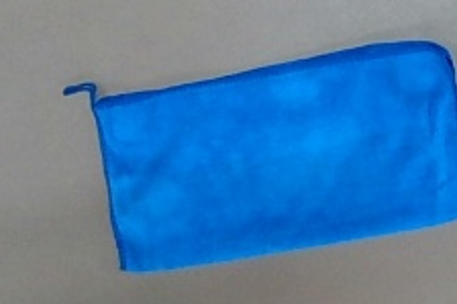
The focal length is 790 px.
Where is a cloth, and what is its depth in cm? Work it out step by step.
Pixel: (331, 147)
Edge pixels: (262, 69), (290, 250)
Apparent span = √((290 - 262)² + (250 - 69)²) = 183 px
Actual span ≈ 15.0 cm
Distance = focal length · actual span / apparent span = 790 · 15.0 / 183 = 64.8 cm
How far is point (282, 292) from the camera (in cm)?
65.5
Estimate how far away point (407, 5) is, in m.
0.63
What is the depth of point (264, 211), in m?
0.65
